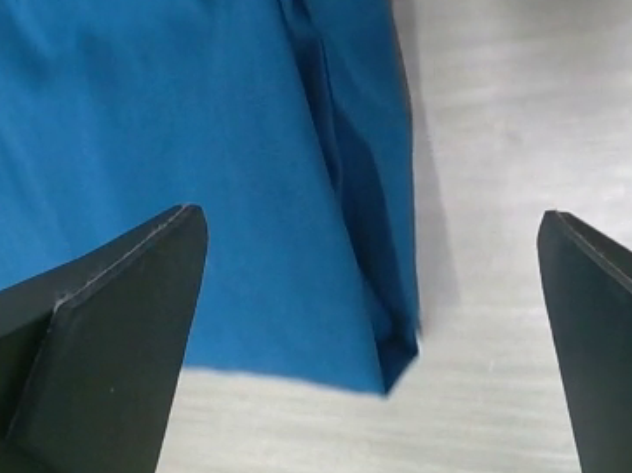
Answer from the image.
the cloth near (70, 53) horizontal offset from tool tip - 107 mm left.
the cloth approach-axis distance ahead of gripper - 95 mm.
